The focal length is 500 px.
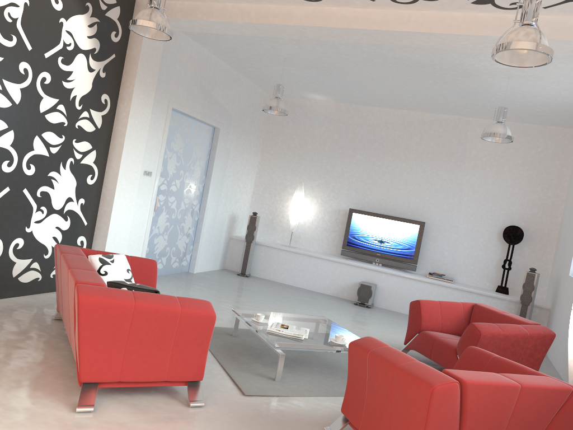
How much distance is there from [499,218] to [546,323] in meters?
1.85

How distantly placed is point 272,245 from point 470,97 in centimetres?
414

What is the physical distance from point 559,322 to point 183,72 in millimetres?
6231

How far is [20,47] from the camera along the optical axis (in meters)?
4.61

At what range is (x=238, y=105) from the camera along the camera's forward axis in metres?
8.74

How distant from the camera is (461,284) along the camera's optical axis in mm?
8395

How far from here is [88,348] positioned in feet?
10.0

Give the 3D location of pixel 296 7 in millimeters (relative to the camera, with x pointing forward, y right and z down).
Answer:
(5189, 108, -2168)

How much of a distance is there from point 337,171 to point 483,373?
6.86 meters

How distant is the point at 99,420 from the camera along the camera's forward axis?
293 cm

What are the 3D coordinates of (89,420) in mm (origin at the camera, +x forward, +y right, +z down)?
(2906, -1155, 1201)

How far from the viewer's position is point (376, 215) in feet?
29.1

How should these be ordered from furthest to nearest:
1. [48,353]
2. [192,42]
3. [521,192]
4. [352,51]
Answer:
[521,192], [192,42], [352,51], [48,353]

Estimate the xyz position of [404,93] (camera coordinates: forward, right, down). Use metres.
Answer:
(7.84, 1.87, -1.92)

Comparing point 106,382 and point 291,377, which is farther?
point 291,377

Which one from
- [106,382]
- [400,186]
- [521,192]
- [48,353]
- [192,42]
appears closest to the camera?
[106,382]

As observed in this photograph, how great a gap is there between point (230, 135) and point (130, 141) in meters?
2.91

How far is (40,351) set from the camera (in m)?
3.79

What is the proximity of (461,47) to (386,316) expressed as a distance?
4301 millimetres

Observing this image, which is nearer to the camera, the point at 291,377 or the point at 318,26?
the point at 291,377

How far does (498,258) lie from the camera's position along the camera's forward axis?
8.38m

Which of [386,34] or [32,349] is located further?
[386,34]

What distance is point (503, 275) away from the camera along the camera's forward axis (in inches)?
321
